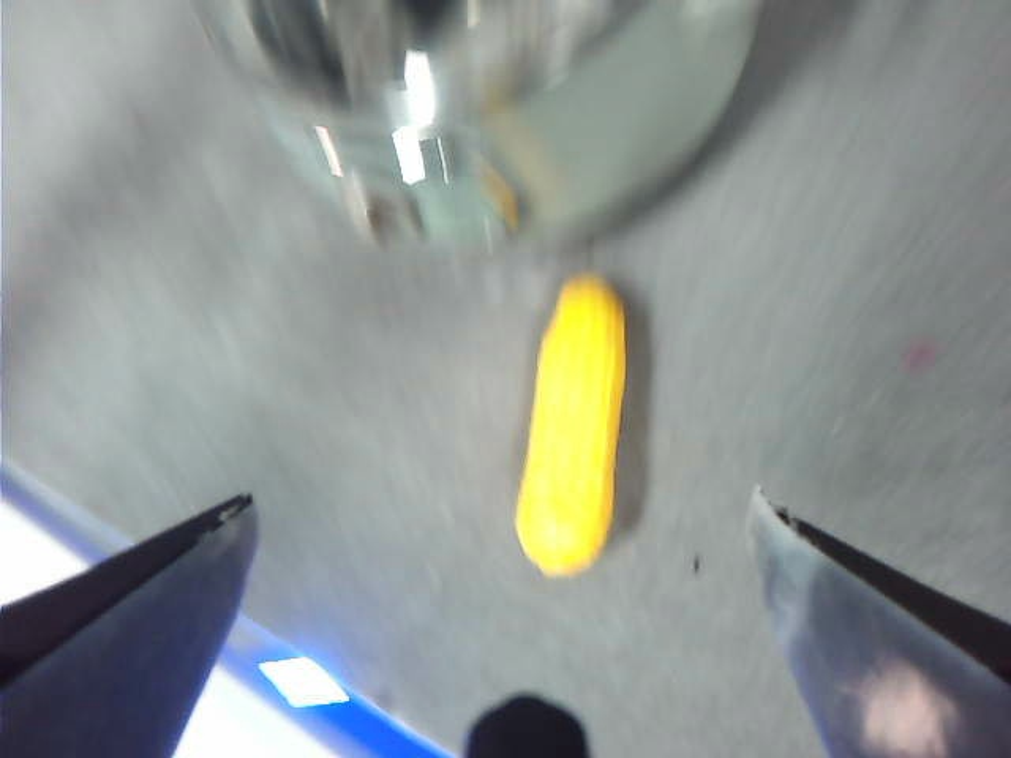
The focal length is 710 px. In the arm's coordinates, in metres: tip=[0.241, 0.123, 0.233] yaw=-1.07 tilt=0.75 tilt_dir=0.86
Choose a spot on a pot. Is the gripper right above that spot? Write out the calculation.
Pot: pixel (490, 95)
Spot straight below the gripper: (664, 590)
Error right in the picture ≈ -0.037 m
Error up in the picture ≈ 0.162 m
Picture right, in the arm's axes = (cos(yaw), sin(yaw)) = (cos(-1.07), sin(-1.07)) = (0.480, -0.877)
Picture up, in the arm's axes = (-sin(yaw), cos(yaw)) = (0.877, 0.480)
Move = error right × picture right + error up × picture up = -0.037 × (0.480, -0.877) + 0.162 × (0.877, 0.480) = (0.124, 0.110) m
Target = tip + move = (0.241, 0.123) + (0.124, 0.110) = (0.365, 0.233) m
Length of the move = √(0.124² + 0.110²) = 0.166 m
Lined up (within 0.02 m)? 0.166 ≥ 0.02, so no
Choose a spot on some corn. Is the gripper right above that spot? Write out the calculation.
Corn: pixel (574, 422)
Spot straight below the gripper: (664, 590)
Error right in the picture ≈ -0.031 m
Error up in the picture ≈ 0.068 m
Picture right, in the arm's axes = (cos(yaw), sin(yaw)) = (cos(-1.07), sin(-1.07)) = (0.480, -0.877)
Picture up, in the arm's axes = (-sin(yaw), cos(yaw)) = (0.877, 0.480)
Move = error right × picture right + error up × picture up = -0.031 × (0.480, -0.877) + 0.068 × (0.877, 0.480) = (0.045, 0.060) m
Target = tip + move = (0.241, 0.123) + (0.045, 0.060) = (0.286, 0.183) m
Length of the move = √(0.045² + 0.060²) = 0.075 m
Lined up (within 0.02 m)? 0.075 ≥ 0.02, so no
